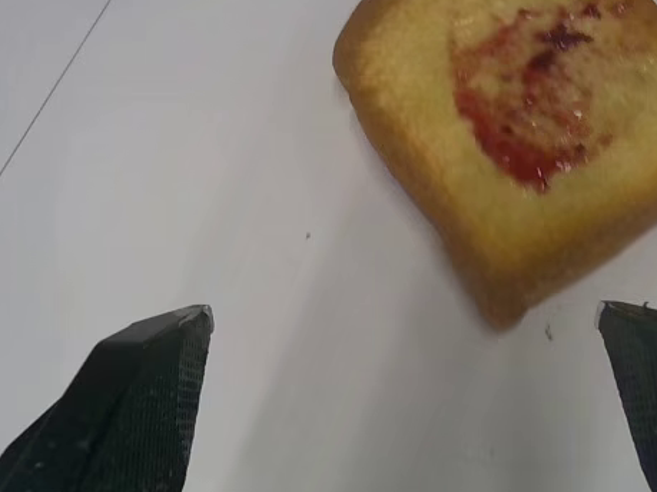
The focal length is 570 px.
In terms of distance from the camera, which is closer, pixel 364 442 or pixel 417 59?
pixel 364 442

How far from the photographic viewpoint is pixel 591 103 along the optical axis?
0.593 ft

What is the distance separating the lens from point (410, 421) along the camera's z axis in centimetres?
18.0

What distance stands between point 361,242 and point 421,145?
4.1cm

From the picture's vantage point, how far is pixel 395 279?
19.9 cm

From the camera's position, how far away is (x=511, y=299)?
0.171 meters

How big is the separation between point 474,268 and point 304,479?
8.9 cm

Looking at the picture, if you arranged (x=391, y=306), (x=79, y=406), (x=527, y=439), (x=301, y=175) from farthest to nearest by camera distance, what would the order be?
(x=301, y=175) > (x=391, y=306) > (x=527, y=439) > (x=79, y=406)

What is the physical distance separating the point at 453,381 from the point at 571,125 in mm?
92

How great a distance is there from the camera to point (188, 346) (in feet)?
0.304

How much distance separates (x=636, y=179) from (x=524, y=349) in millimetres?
63

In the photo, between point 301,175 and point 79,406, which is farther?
point 301,175

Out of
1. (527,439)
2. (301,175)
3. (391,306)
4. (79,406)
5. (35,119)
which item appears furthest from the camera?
(35,119)

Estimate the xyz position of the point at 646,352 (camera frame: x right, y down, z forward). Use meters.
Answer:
(0.050, 0.017, 0.084)

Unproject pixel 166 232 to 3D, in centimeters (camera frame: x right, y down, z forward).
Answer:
(-6.6, -0.5, 23.5)

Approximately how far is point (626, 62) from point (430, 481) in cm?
15.0

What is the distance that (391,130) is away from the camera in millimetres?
199

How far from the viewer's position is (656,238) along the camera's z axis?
17.7 centimetres

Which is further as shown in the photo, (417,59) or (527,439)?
(417,59)

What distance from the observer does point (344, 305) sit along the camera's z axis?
20.1cm

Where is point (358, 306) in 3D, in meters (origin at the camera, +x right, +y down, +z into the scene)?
(0.011, 0.022, 0.199)

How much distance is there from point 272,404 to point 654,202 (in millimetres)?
140

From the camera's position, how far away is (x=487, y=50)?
0.199 metres
